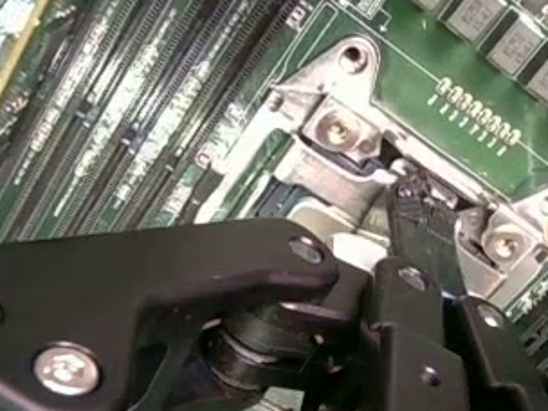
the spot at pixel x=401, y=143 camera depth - 14.6 centimetres.
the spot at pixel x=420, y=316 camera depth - 11.1 centimetres.
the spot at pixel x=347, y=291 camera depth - 12.1 centimetres.
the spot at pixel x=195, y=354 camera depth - 11.2 centimetres.
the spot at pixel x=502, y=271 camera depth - 16.0 centimetres.
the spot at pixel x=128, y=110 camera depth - 15.3 centimetres.
